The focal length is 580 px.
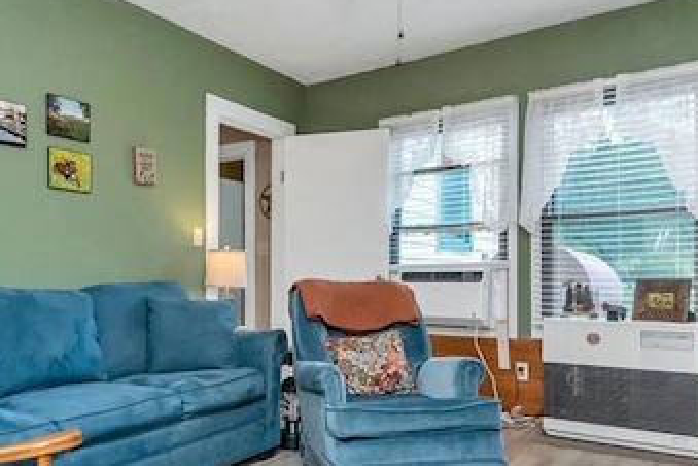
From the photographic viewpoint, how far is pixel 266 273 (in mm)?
5624

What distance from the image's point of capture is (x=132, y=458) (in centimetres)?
216

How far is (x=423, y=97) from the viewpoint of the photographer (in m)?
4.66

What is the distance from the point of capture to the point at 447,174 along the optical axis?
14.9ft

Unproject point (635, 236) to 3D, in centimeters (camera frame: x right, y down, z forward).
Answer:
(170, 5, 394)

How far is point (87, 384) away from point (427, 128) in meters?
3.13

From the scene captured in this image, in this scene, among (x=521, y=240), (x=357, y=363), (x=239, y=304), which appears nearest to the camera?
(x=357, y=363)

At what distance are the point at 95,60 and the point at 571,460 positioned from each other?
3.41 metres

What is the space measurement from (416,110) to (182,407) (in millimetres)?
3063

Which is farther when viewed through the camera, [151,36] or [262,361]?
[151,36]

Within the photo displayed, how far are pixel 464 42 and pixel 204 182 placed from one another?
2053 millimetres

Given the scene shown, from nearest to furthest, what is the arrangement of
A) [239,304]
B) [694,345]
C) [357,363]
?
[357,363] → [694,345] → [239,304]

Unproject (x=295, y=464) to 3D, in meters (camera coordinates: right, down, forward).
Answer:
(-0.28, 1.21, 2.92)

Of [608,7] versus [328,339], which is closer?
[328,339]

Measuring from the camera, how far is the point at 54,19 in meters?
3.02

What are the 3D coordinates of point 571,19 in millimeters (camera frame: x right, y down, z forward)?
(1356, -1323, 4180)

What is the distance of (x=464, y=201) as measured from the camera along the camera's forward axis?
14.6 ft

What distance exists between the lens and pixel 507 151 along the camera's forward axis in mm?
4302

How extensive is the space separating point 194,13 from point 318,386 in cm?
252

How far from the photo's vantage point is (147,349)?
291 cm

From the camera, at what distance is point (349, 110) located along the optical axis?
16.4ft

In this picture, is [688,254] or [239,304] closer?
[688,254]

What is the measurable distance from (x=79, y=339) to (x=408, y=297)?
1.72m
